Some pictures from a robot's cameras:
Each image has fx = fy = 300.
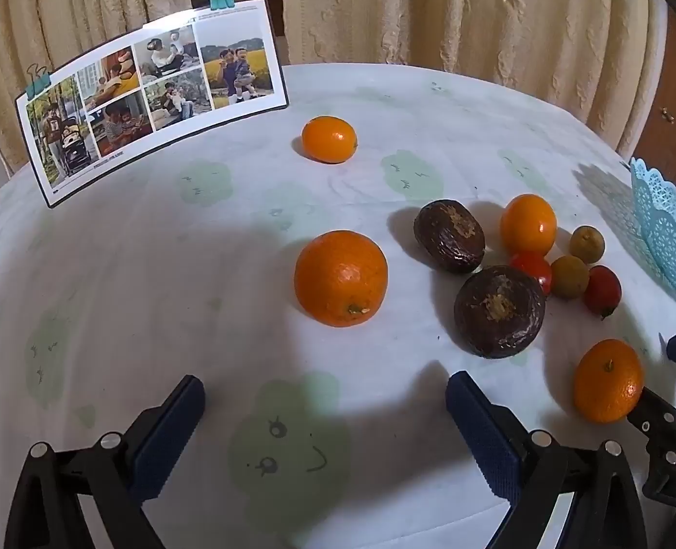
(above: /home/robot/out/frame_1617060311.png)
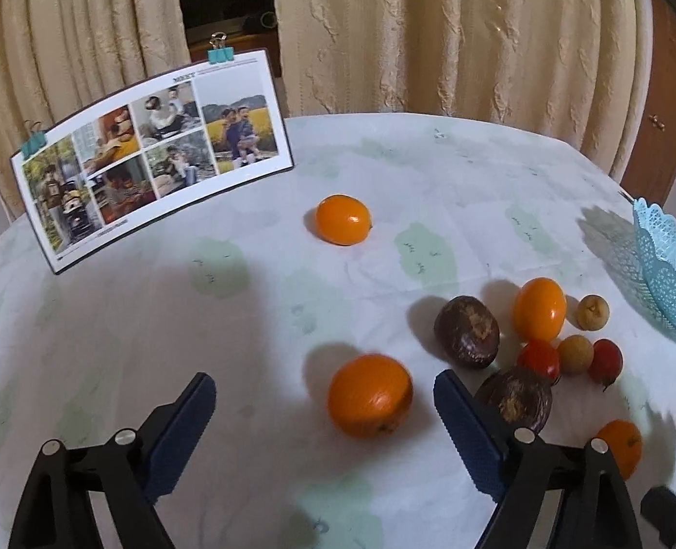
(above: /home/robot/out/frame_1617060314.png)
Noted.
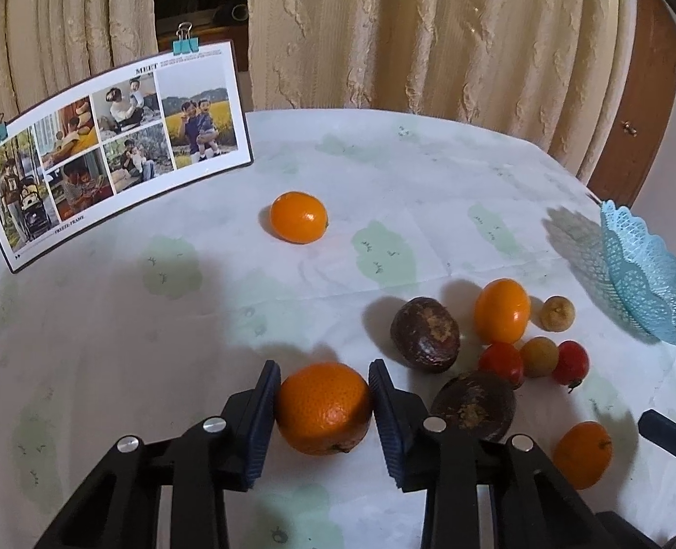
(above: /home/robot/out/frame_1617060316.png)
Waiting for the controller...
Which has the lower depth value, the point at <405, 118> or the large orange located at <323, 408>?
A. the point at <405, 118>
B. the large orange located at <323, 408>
B.
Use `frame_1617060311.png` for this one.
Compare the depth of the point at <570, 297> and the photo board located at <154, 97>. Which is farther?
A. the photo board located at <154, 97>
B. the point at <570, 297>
A.
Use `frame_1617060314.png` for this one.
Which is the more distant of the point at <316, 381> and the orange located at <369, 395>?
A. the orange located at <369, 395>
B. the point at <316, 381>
B.
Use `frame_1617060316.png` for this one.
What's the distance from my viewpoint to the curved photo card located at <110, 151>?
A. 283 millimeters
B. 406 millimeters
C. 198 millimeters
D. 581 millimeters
C.
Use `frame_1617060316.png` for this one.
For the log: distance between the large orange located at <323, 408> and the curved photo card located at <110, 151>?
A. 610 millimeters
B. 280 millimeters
B.
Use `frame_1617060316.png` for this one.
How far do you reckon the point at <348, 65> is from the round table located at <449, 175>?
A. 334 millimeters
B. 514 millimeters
A.
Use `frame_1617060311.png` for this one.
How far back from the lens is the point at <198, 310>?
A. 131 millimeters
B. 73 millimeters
A.
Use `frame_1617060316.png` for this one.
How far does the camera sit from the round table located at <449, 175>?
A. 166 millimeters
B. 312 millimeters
B.
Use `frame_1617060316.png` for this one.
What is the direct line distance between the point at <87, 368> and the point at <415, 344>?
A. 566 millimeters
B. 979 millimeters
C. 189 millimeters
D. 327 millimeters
C.
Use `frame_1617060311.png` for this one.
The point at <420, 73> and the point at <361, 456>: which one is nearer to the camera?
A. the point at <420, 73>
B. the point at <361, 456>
B.
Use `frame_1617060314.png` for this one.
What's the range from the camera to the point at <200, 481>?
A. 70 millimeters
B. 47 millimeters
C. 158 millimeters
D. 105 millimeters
D.
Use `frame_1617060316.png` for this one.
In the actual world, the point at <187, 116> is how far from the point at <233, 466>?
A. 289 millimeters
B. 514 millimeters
A.
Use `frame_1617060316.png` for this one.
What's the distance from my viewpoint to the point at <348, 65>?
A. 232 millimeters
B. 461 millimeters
B.
